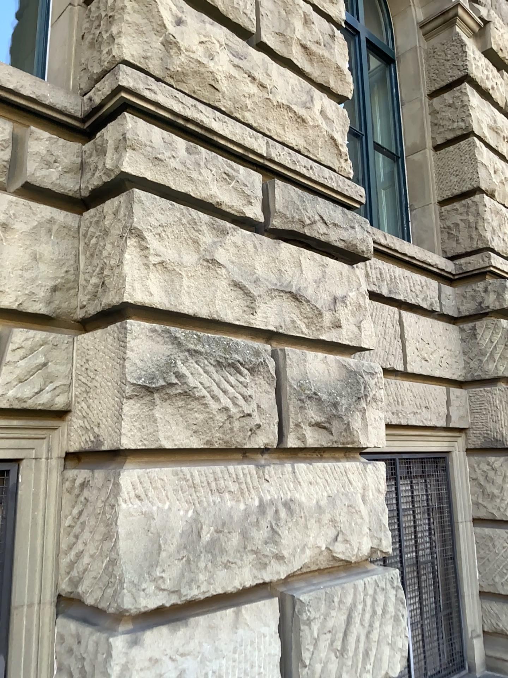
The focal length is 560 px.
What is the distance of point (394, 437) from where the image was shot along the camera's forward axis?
365cm

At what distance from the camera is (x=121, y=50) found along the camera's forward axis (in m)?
2.29

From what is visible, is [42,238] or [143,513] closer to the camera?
[143,513]

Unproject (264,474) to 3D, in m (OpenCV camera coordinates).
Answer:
(0.05, 0.58, 2.30)

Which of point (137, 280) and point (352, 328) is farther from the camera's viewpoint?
point (352, 328)

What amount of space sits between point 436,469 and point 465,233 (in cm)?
188

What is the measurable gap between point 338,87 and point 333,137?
366 millimetres

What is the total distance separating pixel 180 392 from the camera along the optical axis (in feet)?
6.57

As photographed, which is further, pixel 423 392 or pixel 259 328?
pixel 423 392

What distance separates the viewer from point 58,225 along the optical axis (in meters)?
2.23

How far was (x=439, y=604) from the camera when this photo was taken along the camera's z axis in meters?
4.01

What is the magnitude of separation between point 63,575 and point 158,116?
178 centimetres

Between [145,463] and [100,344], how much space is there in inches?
18.0

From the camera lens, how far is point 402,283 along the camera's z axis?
396 cm

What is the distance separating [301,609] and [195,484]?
689mm

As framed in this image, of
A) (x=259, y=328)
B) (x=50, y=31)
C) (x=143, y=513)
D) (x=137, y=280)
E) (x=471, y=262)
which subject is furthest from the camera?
(x=471, y=262)

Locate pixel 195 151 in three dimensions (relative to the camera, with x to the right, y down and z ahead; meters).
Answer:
(-0.24, -0.76, 2.38)

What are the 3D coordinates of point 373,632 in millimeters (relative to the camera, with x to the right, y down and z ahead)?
(530, 1326, 2482)

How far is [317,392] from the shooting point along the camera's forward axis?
98.9 inches

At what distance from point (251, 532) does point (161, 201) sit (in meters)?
1.31

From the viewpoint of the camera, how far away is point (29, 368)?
2049 millimetres

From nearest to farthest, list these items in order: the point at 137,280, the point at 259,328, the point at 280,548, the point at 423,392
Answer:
1. the point at 137,280
2. the point at 280,548
3. the point at 259,328
4. the point at 423,392

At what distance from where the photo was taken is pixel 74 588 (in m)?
1.91
